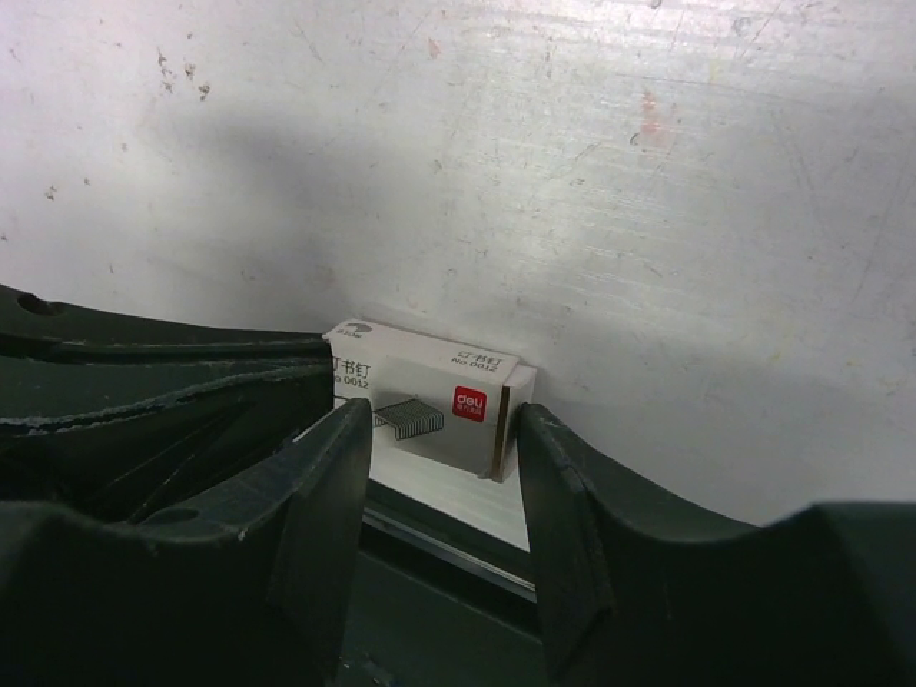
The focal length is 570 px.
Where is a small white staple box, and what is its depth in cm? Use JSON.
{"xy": [444, 397], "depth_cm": 14.4}
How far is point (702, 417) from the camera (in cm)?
13.3
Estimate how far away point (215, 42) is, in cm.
16.1
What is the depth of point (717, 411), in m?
0.131
